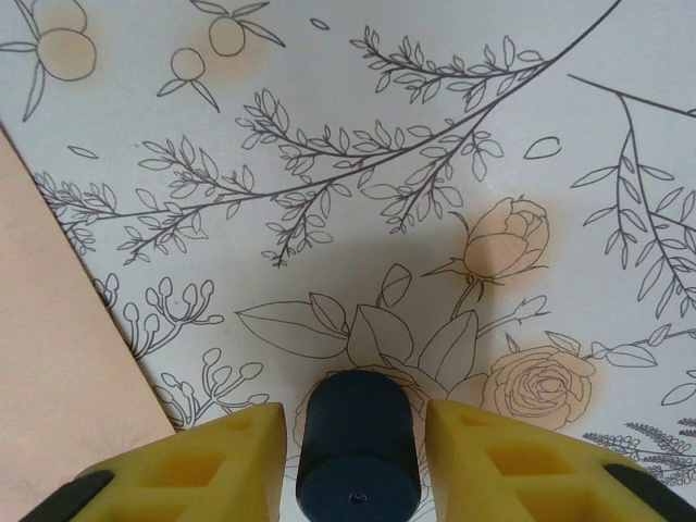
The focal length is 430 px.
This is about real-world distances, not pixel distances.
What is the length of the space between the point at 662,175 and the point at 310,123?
70 millimetres

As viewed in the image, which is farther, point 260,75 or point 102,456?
point 102,456

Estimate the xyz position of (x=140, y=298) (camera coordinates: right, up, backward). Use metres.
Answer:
(-0.047, -0.009, -0.095)

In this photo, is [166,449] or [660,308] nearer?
[166,449]

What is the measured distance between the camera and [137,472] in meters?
0.06

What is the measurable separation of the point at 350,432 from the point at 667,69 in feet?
0.30

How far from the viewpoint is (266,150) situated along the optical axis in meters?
0.08

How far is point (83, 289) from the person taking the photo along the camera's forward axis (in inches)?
3.69

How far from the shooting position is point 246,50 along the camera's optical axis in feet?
0.25

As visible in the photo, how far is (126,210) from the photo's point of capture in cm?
8.8

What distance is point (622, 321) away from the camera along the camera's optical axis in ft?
0.31

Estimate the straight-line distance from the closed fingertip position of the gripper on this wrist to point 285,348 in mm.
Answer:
23

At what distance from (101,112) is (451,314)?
8.3 centimetres

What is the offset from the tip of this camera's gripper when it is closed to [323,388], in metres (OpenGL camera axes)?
(-0.008, 0.006, -0.006)

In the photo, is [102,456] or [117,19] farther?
[102,456]

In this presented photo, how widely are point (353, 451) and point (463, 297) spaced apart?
3.9cm

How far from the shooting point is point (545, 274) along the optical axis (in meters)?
0.09

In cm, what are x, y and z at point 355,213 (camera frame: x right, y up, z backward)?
(0.1, 1.0, -8.7)

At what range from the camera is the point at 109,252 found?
0.09 m

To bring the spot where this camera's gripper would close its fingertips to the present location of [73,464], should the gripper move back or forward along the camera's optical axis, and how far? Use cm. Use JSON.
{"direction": "forward", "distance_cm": 1.8}

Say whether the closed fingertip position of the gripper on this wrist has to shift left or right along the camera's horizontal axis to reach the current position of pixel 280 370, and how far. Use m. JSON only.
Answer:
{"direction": "left", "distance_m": 0.018}

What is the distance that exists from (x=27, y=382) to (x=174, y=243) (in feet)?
0.18

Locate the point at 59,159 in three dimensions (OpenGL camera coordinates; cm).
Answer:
(-5.9, 2.0, -8.4)

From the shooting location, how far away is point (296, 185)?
85 mm
